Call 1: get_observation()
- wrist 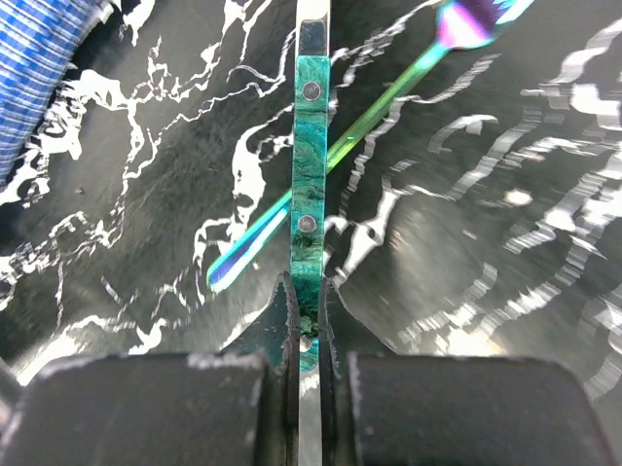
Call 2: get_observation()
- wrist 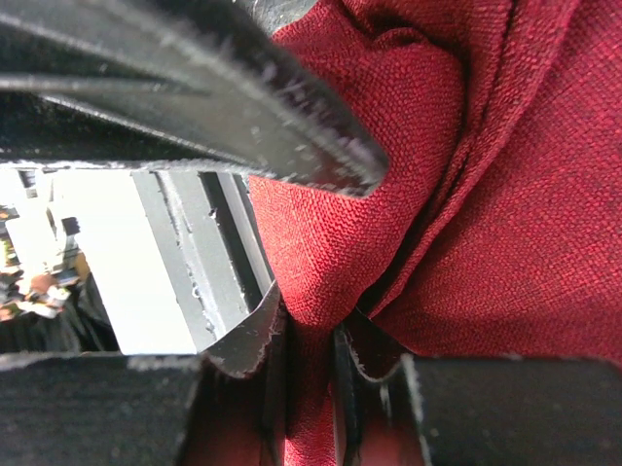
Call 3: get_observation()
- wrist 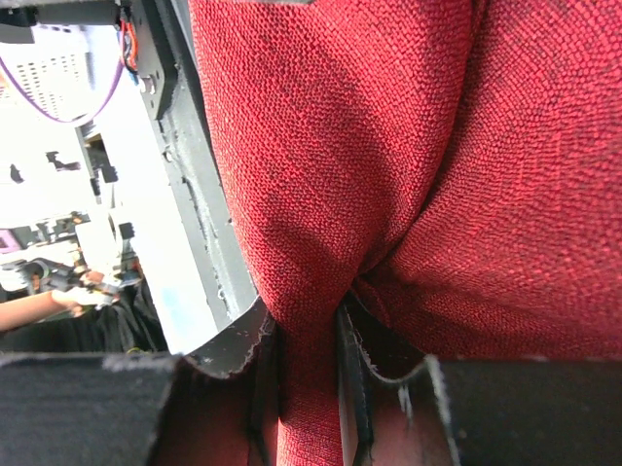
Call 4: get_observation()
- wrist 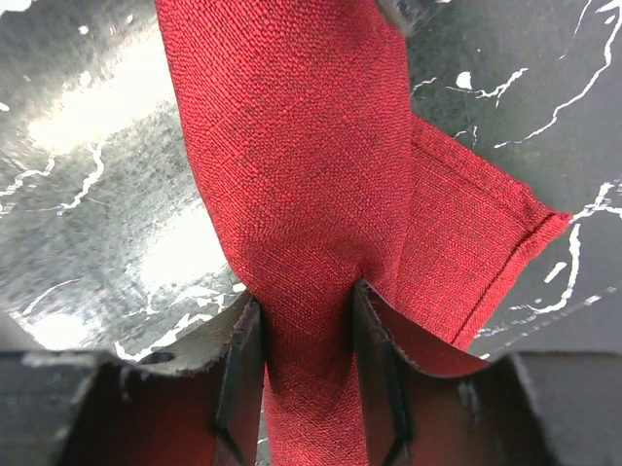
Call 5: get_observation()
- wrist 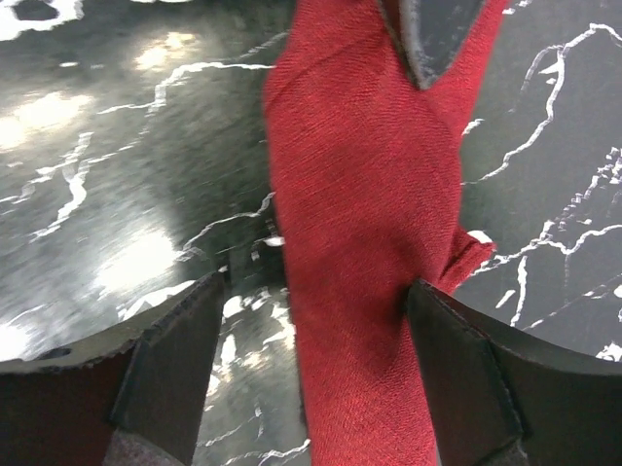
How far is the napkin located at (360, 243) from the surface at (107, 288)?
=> Approximately 10.1 cm
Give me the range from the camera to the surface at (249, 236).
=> Approximately 15.4 cm
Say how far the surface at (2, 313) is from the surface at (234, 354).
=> Approximately 9.1 cm
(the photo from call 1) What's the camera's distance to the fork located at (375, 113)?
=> Approximately 16.9 cm
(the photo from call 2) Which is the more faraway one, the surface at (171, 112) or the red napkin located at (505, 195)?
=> The red napkin located at (505, 195)
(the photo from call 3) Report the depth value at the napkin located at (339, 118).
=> Approximately 8.9 cm
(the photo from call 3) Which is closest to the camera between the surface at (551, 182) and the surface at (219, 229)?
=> The surface at (551, 182)
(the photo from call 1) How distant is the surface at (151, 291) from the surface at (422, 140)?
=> Approximately 15.1 cm
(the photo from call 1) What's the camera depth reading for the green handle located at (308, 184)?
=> Approximately 12.8 cm
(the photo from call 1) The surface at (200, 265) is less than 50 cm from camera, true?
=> Yes
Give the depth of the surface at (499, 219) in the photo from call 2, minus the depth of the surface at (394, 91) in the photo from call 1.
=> -8.0 cm
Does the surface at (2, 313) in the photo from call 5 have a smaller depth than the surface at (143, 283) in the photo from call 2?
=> Yes
